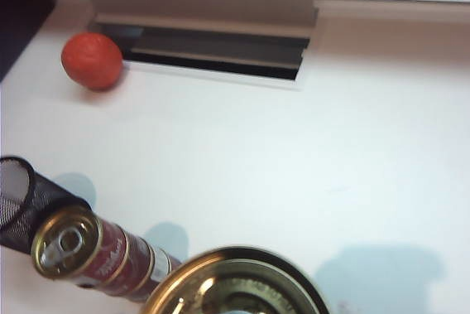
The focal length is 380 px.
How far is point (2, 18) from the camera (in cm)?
57.6
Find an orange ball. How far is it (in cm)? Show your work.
Position in the image: (91, 56)
Edges: (80, 84), (104, 35)
Apparent size = √((104 - 80)² + (84 - 35)²) = 55 px
Real size ≈ 7.1 cm
Distance = focal length × real size / apparent size = 380 × 7.1 / 55 = 49.1 cm
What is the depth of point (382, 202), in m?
0.379
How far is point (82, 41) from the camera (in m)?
0.485
